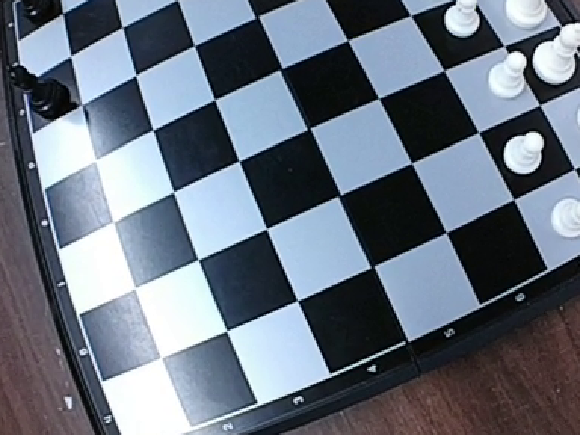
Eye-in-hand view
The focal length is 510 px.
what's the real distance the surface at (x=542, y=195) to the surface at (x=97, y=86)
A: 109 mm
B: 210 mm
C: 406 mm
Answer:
B: 210 mm
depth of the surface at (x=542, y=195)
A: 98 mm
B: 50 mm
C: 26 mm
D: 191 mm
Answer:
D: 191 mm
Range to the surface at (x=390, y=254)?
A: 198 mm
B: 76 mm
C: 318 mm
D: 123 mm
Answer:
A: 198 mm
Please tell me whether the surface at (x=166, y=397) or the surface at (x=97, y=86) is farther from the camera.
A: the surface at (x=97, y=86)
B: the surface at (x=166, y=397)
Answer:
A: the surface at (x=97, y=86)
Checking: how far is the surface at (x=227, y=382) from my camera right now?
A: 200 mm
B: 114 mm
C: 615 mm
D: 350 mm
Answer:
A: 200 mm
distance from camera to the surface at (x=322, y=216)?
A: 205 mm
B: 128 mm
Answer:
A: 205 mm
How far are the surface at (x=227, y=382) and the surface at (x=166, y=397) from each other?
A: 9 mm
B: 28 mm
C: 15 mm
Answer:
B: 28 mm
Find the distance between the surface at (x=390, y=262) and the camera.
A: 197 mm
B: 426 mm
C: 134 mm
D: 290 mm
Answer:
A: 197 mm
